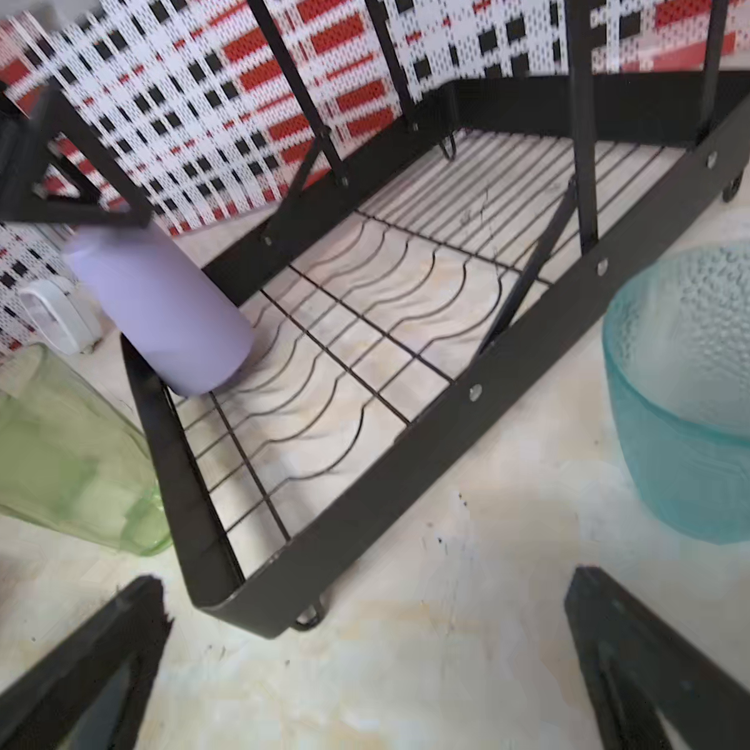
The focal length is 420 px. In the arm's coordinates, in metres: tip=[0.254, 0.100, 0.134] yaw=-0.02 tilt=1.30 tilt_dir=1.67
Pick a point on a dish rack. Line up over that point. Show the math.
Dish rack: pixel (415, 285)
Going straight down, the gripper lands at: (479, 708)
Error right in the picture ≈ 0.004 m
Error up in the picture ≈ 0.260 m
Picture right, in the arm's axes = (cos(yaw), sin(yaw)) = (cos(-0.02), sin(-0.02)) = (1.000, -0.020)
Picture up, in the arm's axes = (-sin(yaw), cos(yaw)) = (0.020, 1.000)
Move = error right · picture right + error up · picture up = 0.004 · (1.000, -0.020) + 0.260 · (0.020, 1.000) = (0.009, 0.260) m
Goal = tip + move = (0.254, 0.100) + (0.009, 0.260) = (0.263, 0.360) m
Length of the move = √(0.009² + 0.260²) = 0.260 m
Lined up to begin with (within 0.02 m)? 0.260 ≥ 0.02, so no
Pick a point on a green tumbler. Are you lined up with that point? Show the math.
Green tumbler: pixel (36, 454)
Going straight down, the gripper lands at: (479, 708)
Error right in the picture ≈ -0.187 m
Error up in the picture ≈ 0.095 m
Picture right, in the arm's axes = (cos(yaw), sin(yaw)) = (cos(-0.02), sin(-0.02)) = (1.000, -0.020)
Picture up, in the arm's axes = (-sin(yaw), cos(yaw)) = (0.020, 1.000)
Move = error right · picture right + error up · picture up = -0.187 · (1.000, -0.020) + 0.095 · (0.020, 1.000) = (-0.185, 0.099) m
Goal = tip + move = (0.254, 0.100) + (-0.185, 0.099) = (0.069, 0.199) m
Length of the move = √((-0.185)² + 0.099²) = 0.210 m
Lined up (within 0.02 m)? 0.210 ≥ 0.02, so no
